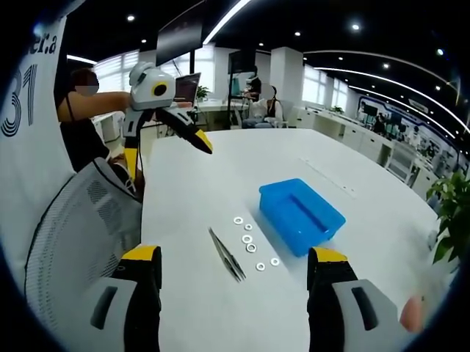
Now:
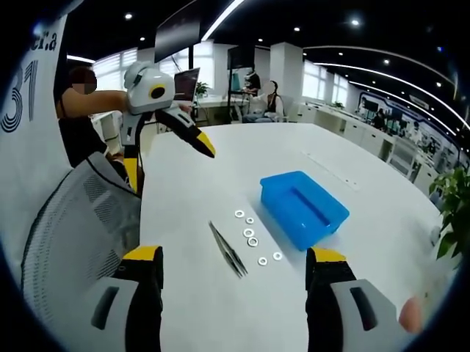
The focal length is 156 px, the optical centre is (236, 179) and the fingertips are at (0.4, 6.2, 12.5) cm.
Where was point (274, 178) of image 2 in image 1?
[273, 186]
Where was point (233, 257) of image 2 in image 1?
[232, 262]
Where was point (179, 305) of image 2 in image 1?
[179, 307]
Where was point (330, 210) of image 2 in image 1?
[327, 217]
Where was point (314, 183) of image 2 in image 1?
[312, 191]
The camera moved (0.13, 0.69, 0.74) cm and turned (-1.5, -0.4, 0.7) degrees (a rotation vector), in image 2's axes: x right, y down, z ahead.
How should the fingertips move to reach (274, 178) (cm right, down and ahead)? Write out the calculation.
Same point in image 1: (273, 186)
Lens distortion: small
With the camera's turn undone = (273, 186) rotated by (1.5, 0.4, -0.7) degrees = (274, 181)
Disparity in y = 181 − 178 = 3 px, too small to triangulate
Depth ≈ 33.3 cm
Right of the camera ≈ 8.3 cm
Down from the camera ≈ -0.3 cm
From the fingertips = (right, down, depth) − fingertips = (8.3, -0.3, 33.3) − (0.4, 6.2, 12.5) = (7.9, -6.5, 20.8) cm
Is that point where the fingertips would close? no
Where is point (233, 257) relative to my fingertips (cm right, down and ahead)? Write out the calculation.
Same point in image 1: (232, 262)
Lens distortion: small
With the camera's turn undone = (232, 262) rotated by (1.5, 0.4, -0.7) degrees = (234, 257)
Disparity in x = 234 − 233 = 1 px, too small to triangulate
Depth ≈ 22.8 cm
Right of the camera ≈ -0.4 cm
Down from the camera ≈ 12.5 cm
From the fingertips = (right, down, depth) − fingertips = (-0.4, 12.5, 22.8) − (0.4, 6.2, 12.5) = (-0.8, 6.3, 10.3) cm
Is that point where the fingertips would close? no
